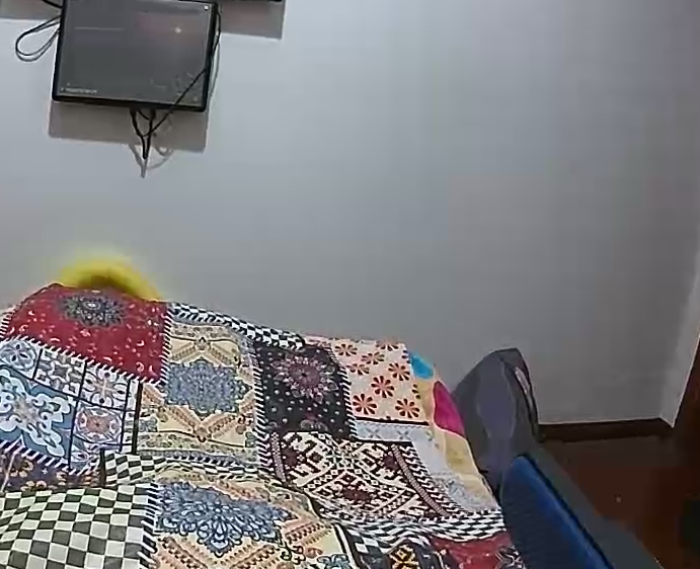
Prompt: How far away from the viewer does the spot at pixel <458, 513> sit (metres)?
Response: approx. 0.71 m

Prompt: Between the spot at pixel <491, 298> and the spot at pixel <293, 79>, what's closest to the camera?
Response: the spot at pixel <293, 79>

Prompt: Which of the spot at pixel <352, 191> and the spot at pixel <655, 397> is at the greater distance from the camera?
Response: the spot at pixel <655, 397>

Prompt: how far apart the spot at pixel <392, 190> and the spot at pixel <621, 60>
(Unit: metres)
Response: approx. 0.92 m

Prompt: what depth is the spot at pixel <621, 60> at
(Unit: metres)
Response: approx. 1.81 m

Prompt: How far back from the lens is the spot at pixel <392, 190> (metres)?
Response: approx. 1.71 m

